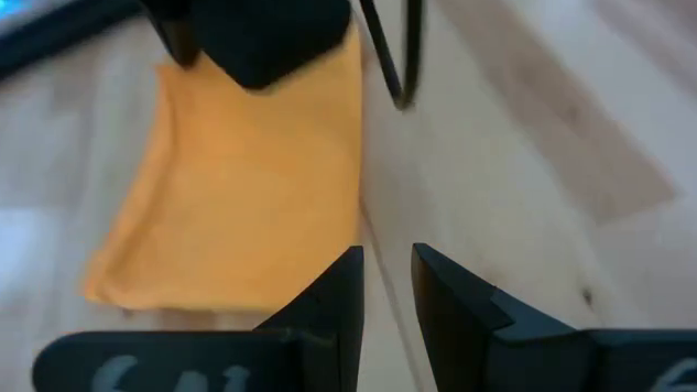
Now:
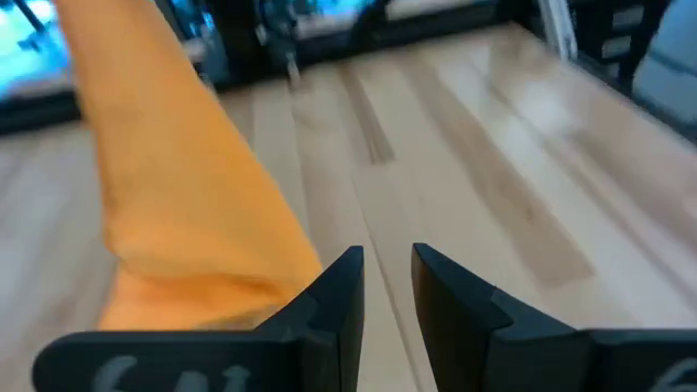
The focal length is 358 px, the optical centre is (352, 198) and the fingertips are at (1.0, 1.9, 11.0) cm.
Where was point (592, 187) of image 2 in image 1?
[676, 62]
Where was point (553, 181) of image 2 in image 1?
[611, 61]
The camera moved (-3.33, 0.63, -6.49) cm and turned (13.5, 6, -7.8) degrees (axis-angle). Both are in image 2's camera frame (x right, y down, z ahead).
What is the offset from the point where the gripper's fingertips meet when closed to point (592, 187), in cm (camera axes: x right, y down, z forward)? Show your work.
Match in image 1: (676, 62)
Lens distortion: small
Without the rotation = (676, 62) rotated by (-13.5, -6, 7.8) degrees = (610, 195)
Shift in x = 610 - 592 = 18 px
Pixels from centre = 610 - 352 = 258 px
Depth = (focal length × move right - pixels from centre × move ahead) / shift = (358 × (-3.33) - 258 × (-6.49)) / 18 = (-1192.14 - (-1674.42)) / 18 = 482.28 / 18 = 26.8 cm
Right of the camera ≈ 18.3 cm
Down from the camera ≈ -0.8 cm
From the fingertips = (right, down, depth) - fingertips = (18.3, -0.8, 26.8) - (1.0, 1.9, 11.0) = (17.3, -2.7, 15.8) cm
Would closing now pinch that exact spot? no
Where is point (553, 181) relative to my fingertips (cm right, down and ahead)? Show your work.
Match in image 1: (611, 61)
Lens distortion: small
Without the rotation = (611, 61) rotated by (-13.5, -6, 7.8) degrees = (556, 186)
Shift in y = 186 - 181 = 5 px, too small to triangulate
Estimated depth ≈ 28.4 cm
Right of the camera ≈ 16.1 cm
Down from the camera ≈ -1.4 cm
From the fingertips = (right, down, depth) - fingertips = (16.1, -1.4, 28.4) - (1.0, 1.9, 11.0) = (15.1, -3.3, 17.4) cm
Would closing now pinch that exact spot? no
